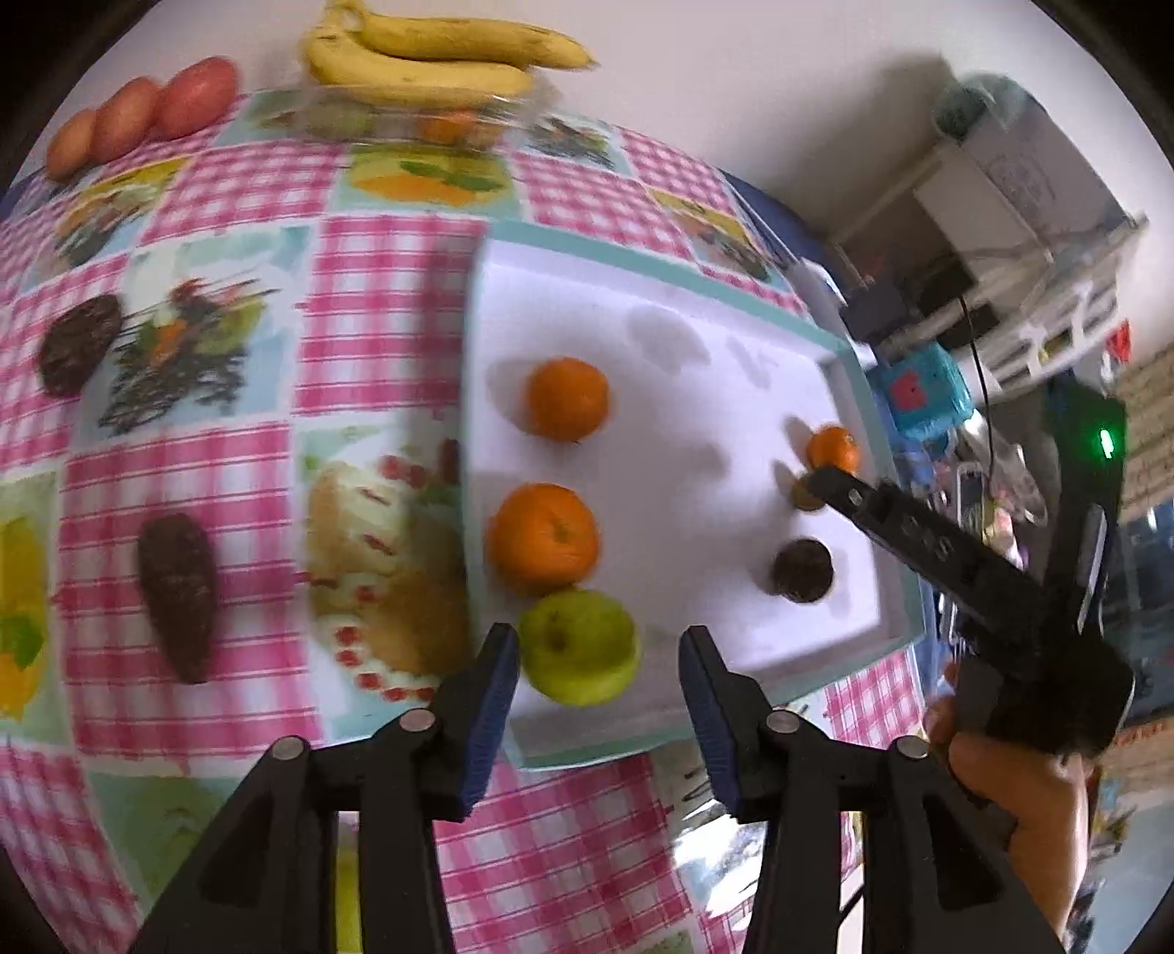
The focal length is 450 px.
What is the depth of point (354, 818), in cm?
11.5
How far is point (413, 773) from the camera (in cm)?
6.1
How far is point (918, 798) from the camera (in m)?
0.049
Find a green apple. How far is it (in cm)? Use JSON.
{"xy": [579, 646], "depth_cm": 13.2}
